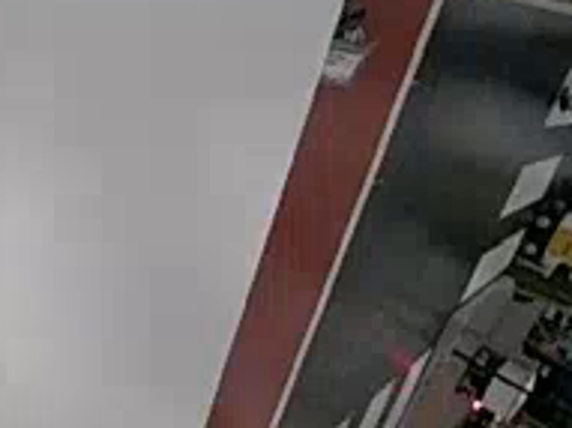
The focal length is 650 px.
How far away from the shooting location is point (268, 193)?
2.020ft

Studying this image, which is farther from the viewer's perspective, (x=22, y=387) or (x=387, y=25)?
(x=387, y=25)

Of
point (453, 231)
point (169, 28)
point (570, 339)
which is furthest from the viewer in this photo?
point (570, 339)

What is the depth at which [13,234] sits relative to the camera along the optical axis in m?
0.36

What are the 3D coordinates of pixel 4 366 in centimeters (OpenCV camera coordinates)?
(-18.6, 10.2, 40.4)

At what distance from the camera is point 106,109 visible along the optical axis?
38.6cm

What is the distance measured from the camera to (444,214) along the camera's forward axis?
4.81 meters

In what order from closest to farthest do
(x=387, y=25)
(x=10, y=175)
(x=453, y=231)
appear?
(x=10, y=175)
(x=387, y=25)
(x=453, y=231)

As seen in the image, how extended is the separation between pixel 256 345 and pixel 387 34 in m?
1.46

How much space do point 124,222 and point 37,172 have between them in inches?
3.94

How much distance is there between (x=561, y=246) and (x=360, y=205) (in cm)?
582.2

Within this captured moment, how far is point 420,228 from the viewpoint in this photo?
4442 mm

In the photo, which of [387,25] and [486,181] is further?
[486,181]

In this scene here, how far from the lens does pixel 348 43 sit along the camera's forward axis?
2149 millimetres

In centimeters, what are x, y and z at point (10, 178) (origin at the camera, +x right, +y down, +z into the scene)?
(-15.4, -2.0, 34.3)

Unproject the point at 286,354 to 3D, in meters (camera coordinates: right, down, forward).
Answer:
(-0.015, 0.723, 3.386)

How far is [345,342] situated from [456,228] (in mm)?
1595

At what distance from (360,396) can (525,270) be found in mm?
4325

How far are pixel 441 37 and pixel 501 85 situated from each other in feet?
4.60

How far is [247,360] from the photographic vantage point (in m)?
3.00

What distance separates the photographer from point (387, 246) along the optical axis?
13.146 feet

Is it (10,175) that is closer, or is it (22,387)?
(10,175)

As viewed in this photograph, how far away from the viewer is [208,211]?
538mm
